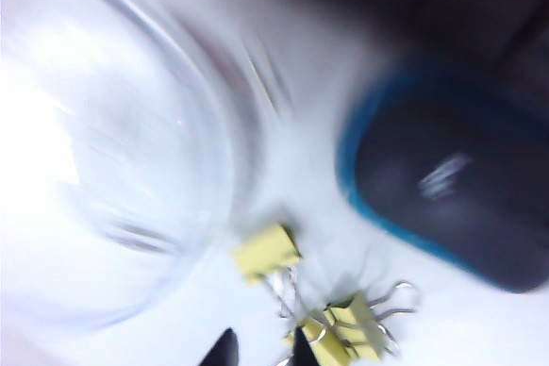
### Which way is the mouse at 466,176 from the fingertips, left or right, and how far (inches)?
Just about 2.1 inches to the right.

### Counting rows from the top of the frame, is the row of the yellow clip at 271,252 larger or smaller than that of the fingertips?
The row number is smaller for the yellow clip at 271,252.

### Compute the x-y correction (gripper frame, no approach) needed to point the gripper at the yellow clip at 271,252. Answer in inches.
The gripper should go 0.3 inches to the left and 1.5 inches down.

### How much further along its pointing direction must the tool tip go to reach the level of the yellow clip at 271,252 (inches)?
Around 2.7 inches forward.

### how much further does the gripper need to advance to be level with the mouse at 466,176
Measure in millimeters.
43 millimeters in the pointing direction.

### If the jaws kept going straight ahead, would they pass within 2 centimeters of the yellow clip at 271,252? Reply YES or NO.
NO

